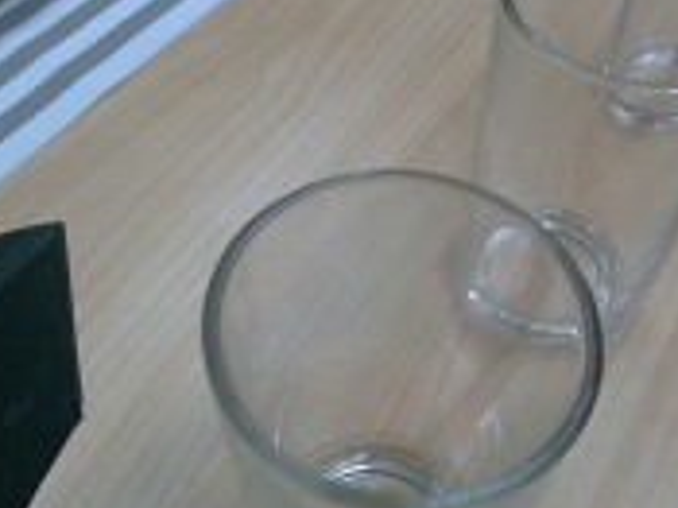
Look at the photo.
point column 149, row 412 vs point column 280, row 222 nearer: Point column 280, row 222.
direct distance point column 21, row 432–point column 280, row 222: 6.7 cm.
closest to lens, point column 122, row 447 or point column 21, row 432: Point column 21, row 432.
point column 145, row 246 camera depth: 28.2 cm.
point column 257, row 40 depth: 34.6 cm.
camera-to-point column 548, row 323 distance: 14.8 cm.
